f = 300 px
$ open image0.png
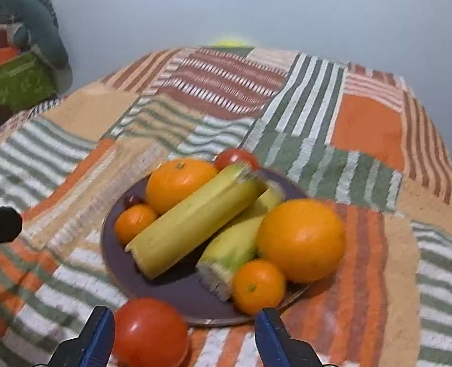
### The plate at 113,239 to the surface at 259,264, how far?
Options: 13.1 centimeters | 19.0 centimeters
13.1 centimeters

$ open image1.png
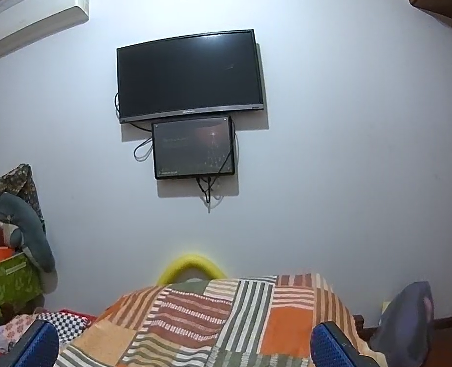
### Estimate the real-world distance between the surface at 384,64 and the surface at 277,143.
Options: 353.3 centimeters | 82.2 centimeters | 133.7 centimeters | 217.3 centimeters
82.2 centimeters

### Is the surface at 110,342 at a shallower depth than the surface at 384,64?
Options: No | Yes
Yes

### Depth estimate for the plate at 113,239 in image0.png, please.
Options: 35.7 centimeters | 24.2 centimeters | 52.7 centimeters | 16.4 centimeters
24.2 centimeters

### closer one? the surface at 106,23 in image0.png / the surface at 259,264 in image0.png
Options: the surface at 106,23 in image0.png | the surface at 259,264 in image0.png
the surface at 259,264 in image0.png

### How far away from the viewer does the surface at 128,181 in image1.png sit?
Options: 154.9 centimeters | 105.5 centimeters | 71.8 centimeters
154.9 centimeters

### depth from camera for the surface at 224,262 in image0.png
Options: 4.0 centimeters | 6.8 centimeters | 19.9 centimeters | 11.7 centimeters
19.9 centimeters

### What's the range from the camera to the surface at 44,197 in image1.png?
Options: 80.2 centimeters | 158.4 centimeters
158.4 centimeters

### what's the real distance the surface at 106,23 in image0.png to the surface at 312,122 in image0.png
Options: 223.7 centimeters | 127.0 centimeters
127.0 centimeters

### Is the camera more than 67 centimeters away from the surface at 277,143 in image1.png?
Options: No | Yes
Yes

